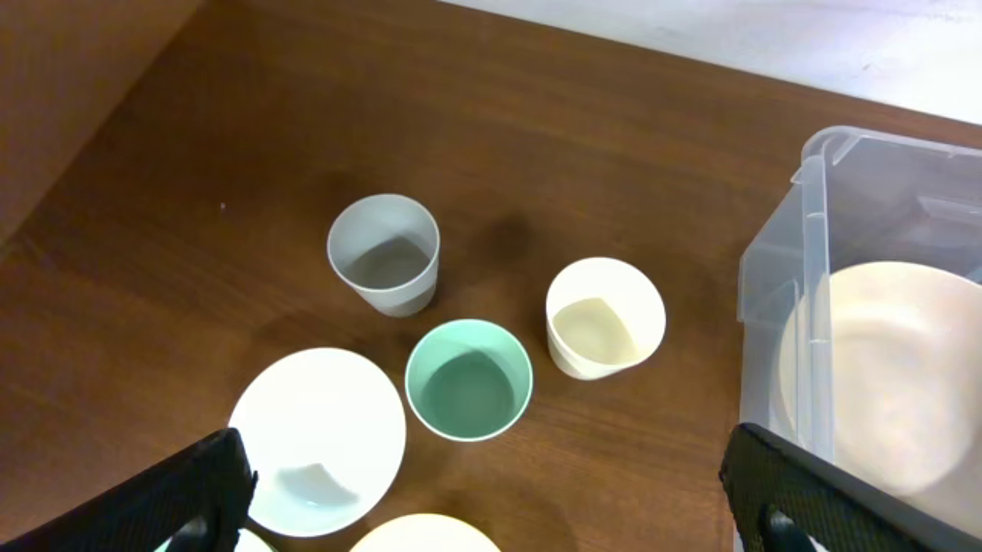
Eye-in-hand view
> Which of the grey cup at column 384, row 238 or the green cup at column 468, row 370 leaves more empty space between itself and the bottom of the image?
the grey cup
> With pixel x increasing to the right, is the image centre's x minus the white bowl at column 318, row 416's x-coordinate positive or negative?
positive
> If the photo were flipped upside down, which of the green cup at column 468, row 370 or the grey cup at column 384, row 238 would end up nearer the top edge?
the green cup
